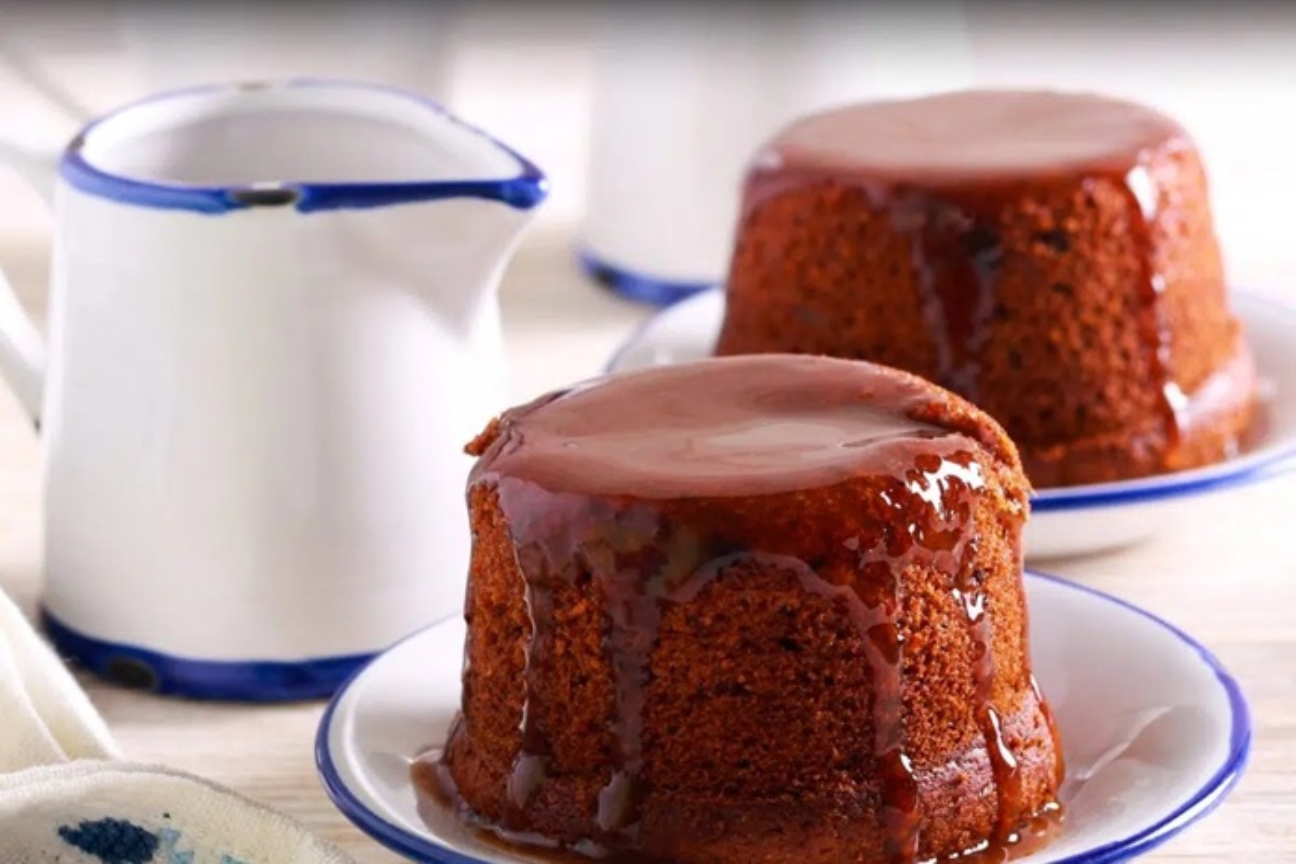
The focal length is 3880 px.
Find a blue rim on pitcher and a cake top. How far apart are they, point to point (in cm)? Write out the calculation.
Blue rim on pitcher: pixel (295, 194), depth ≈ 54.9 cm
Cake top: pixel (730, 429), depth ≈ 50.7 cm
Difference in the image plane ≈ 6.9 cm
Depth difference = 54.9 − 50.7 = 4.2 cm
Straight-line distance = √(difference in the image plane² + depth difference²) = √(6.9² + 4.2²) = 8.1 cm
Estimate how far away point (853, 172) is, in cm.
62.9
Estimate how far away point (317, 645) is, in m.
0.56
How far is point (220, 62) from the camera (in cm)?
73.7
